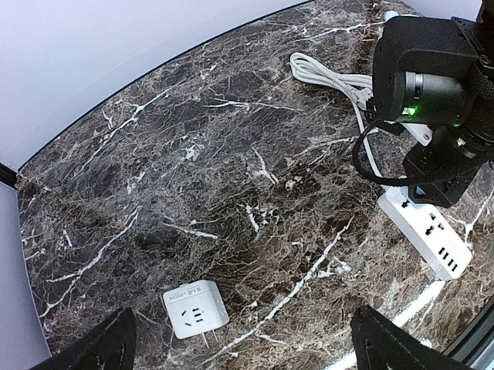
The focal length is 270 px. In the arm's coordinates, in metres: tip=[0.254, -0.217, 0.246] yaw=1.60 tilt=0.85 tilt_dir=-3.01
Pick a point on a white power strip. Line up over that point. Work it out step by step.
White power strip: pixel (422, 223)
Where the gripper would land: (268, 306)
Gap right in the image ≈ 0.204 m
Gap up in the image ≈ 0.080 m
Image right, in the arm's axes = (cos(yaw), sin(yaw)) = (cos(1.60), sin(1.60)) = (-0.029, 1.000)
Image up, in the arm's axes = (-sin(yaw), cos(yaw)) = (-1.000, -0.029)
Move = gap right × image right + gap up × image up = 0.204 × (-0.029, 1.000) + 0.080 × (-1.000, -0.029) = (-0.086, 0.202) m
Target = tip + move = (0.254, -0.217) + (-0.086, 0.202) = (0.168, -0.015) m
Length of the move = √((-0.086)² + 0.202²) = 0.220 m
Already lined up (within 0.02 m)? 0.220 ≥ 0.02, so no
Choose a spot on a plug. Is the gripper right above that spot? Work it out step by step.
Plug: pixel (196, 310)
Where the gripper would land: (268, 306)
Gap right in the image ≈ -0.075 m
Gap up in the image ≈ -0.002 m
Image right, in the arm's axes = (cos(yaw), sin(yaw)) = (cos(1.60), sin(1.60)) = (-0.029, 1.000)
Image up, in the arm's axes = (-sin(yaw), cos(yaw)) = (-1.000, -0.029)
Move = gap right × image right + gap up × image up = -0.075 × (-0.029, 1.000) + (-0.002) × (-1.000, -0.029) = (0.004, -0.075) m
Target = tip + move = (0.254, -0.217) + (0.004, -0.075) = (0.258, -0.292) m
Length of the move = √(0.004² + (-0.075)²) = 0.075 m
Lined up (within 0.02 m)? 0.075 ≥ 0.02, so no
